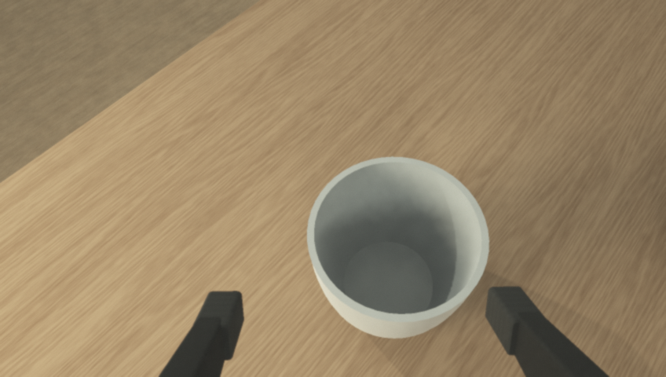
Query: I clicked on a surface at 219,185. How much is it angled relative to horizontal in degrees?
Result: 0
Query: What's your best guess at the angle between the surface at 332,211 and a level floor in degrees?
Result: 88
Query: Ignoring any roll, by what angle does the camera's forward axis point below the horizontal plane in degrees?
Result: 59
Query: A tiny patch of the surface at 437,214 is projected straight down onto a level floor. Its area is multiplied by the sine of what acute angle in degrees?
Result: 5
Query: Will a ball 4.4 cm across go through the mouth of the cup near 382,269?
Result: Yes
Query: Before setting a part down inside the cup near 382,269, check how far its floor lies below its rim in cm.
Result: 8.6
